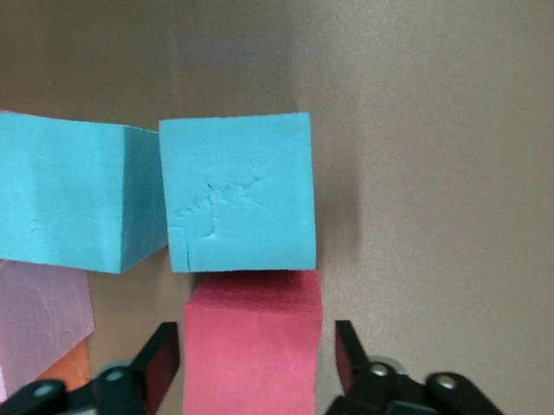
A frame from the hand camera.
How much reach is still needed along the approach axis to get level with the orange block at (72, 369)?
2.7 cm
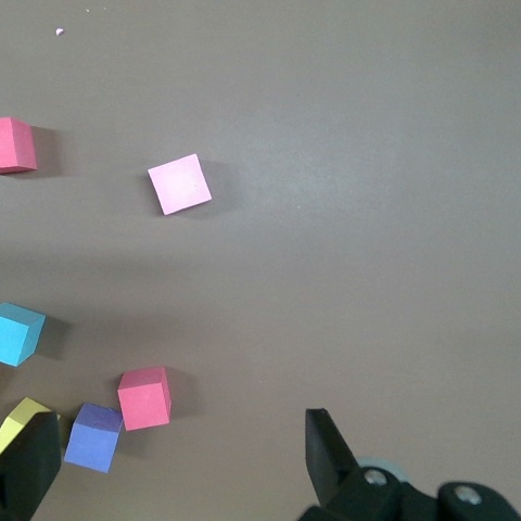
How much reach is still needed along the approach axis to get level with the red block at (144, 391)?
37.3 cm
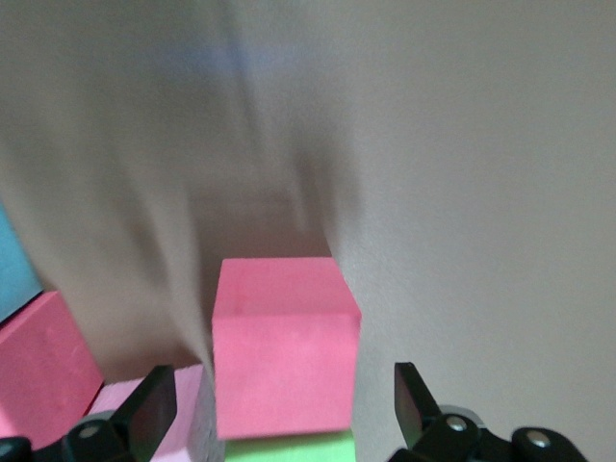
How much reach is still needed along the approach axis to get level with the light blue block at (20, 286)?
1.9 cm
